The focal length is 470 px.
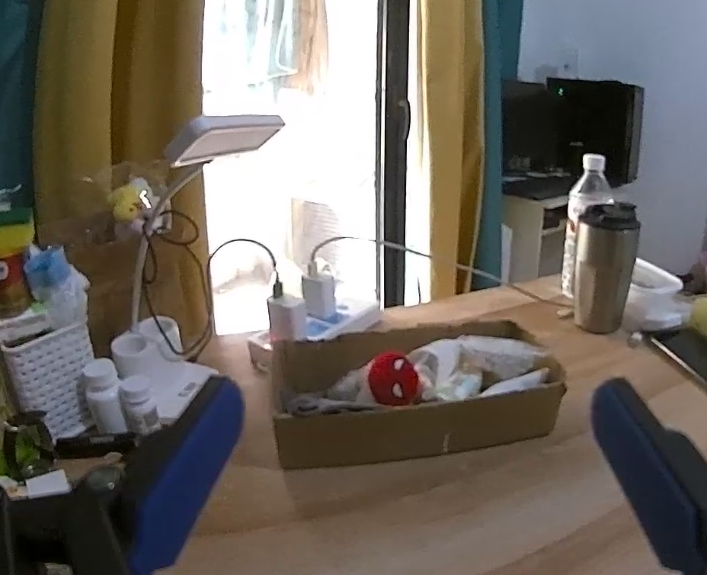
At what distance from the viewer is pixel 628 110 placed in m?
1.63

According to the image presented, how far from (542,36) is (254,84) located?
1428mm

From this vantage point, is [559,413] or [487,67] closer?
[559,413]

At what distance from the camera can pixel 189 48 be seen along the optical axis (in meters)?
0.55

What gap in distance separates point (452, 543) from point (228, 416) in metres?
0.27

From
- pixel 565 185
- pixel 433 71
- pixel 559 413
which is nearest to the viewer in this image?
pixel 559 413

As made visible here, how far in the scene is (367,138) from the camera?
147.4 cm

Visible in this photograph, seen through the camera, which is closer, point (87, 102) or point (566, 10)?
point (87, 102)

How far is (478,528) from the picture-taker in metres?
0.32

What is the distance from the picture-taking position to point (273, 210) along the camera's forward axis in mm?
1982

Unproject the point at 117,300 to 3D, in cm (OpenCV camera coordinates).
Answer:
(-27.5, 1.8, 49.4)

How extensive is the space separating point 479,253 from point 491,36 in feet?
2.10

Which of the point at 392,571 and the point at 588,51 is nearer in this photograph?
the point at 392,571

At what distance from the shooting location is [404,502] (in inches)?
13.76

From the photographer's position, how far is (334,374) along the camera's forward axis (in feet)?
1.58

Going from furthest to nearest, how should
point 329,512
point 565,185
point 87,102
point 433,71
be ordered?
point 565,185 → point 433,71 → point 87,102 → point 329,512

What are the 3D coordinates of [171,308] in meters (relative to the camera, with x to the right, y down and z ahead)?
(-0.229, 0.028, 0.555)

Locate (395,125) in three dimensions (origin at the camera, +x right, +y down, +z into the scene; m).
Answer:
(0.121, -0.496, 1.371)

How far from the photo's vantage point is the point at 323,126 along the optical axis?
176.8 centimetres

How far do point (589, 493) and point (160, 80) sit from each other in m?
0.69

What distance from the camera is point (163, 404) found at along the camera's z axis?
44.8 centimetres

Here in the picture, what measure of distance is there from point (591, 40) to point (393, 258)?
1510 mm

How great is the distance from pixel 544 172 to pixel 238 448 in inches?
71.95
